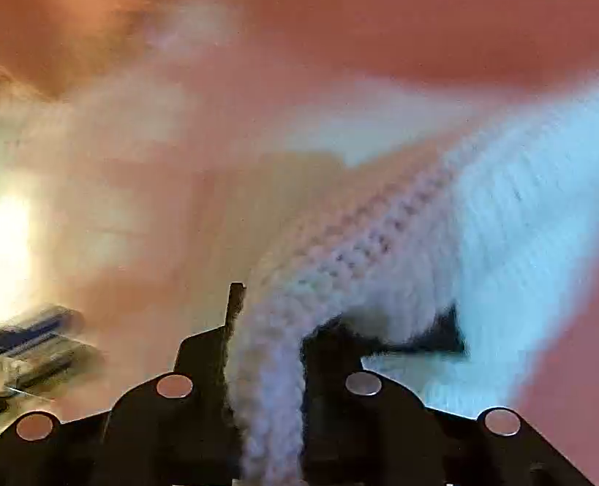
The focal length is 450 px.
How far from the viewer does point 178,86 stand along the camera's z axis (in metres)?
0.489

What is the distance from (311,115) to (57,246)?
346 millimetres

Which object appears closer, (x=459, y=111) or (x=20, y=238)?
(x=459, y=111)

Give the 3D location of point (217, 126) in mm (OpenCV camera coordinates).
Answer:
(-79, -113, 422)

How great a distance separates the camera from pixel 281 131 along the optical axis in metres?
0.375

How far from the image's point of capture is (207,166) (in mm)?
407

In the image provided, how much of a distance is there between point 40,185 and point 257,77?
0.388m

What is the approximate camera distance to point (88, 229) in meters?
0.468

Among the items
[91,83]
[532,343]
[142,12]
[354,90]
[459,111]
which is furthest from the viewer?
[91,83]

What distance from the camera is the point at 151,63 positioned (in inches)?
21.77

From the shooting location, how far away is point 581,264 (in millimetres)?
220

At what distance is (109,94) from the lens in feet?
1.903

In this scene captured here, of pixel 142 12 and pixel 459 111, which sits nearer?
pixel 459 111

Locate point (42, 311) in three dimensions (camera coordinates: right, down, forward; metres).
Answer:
(-0.292, 0.087, 0.457)

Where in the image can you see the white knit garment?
(518,207)

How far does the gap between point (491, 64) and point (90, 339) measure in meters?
0.420

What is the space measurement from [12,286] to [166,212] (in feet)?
0.964

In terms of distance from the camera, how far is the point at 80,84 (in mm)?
626
